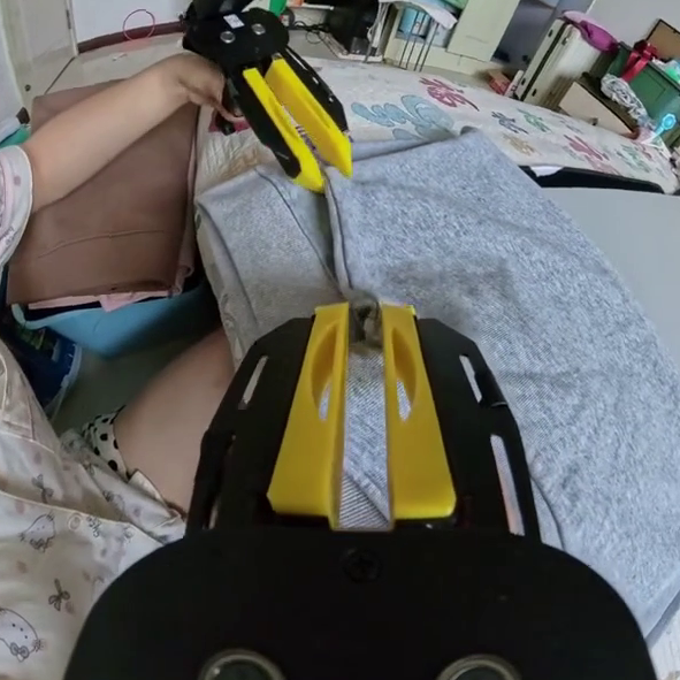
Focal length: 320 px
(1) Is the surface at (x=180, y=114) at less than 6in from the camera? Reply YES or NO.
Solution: NO
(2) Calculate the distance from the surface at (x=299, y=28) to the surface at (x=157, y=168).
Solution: 122.3in
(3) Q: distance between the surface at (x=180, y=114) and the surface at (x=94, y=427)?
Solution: 18.4in
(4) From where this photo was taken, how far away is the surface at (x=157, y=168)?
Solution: 12.5in
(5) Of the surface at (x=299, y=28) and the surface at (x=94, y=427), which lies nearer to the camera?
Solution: The surface at (x=94, y=427)
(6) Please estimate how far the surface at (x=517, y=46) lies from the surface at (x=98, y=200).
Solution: 149.0in
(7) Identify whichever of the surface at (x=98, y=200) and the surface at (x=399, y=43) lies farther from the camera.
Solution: The surface at (x=399, y=43)
